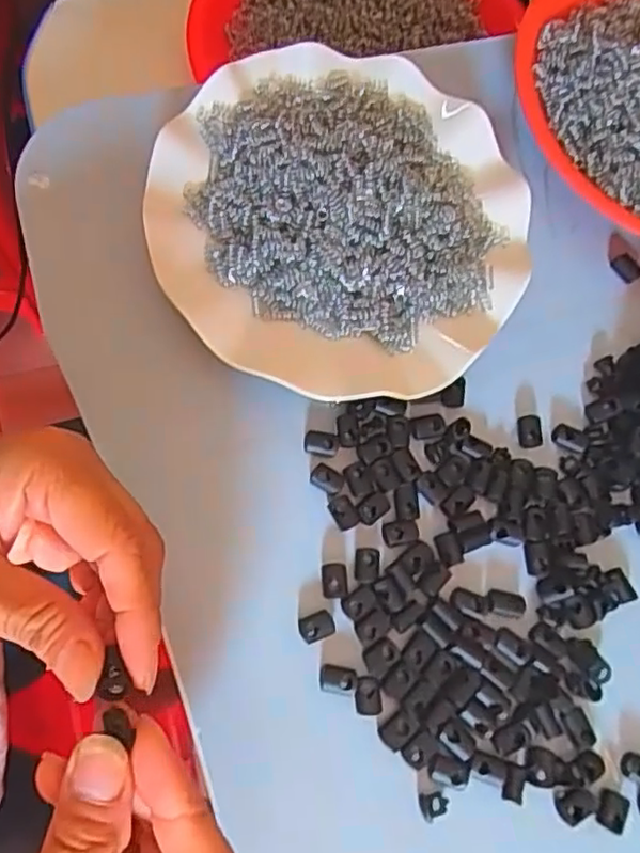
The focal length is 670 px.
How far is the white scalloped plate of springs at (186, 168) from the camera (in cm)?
32.8
